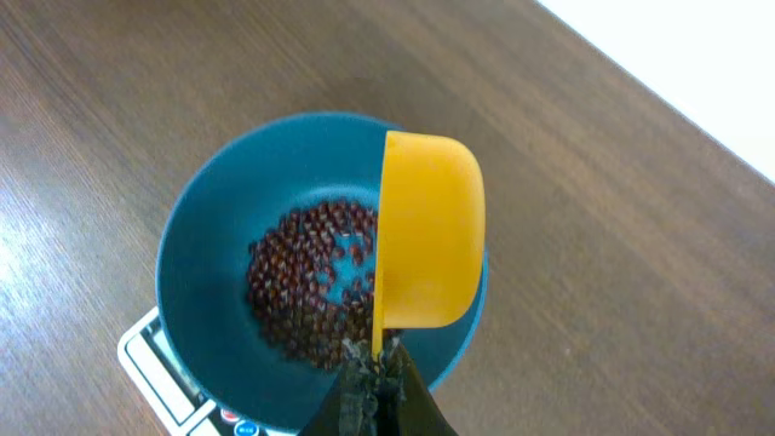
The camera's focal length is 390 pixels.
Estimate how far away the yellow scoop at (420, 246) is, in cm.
10.8
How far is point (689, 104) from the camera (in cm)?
35.6
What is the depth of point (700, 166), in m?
0.346
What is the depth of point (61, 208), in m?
0.310
